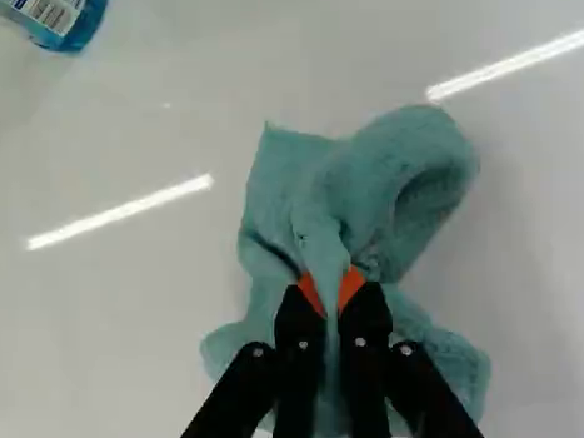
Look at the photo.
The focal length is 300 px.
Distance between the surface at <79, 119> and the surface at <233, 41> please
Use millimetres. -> 187 mm
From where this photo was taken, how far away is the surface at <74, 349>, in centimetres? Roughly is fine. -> 32 cm
